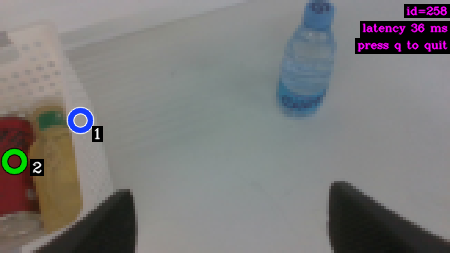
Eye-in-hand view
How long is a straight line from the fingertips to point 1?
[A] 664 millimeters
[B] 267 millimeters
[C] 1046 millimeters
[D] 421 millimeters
B
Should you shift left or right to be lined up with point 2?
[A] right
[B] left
B
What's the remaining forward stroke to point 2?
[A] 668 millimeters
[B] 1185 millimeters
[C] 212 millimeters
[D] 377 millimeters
C
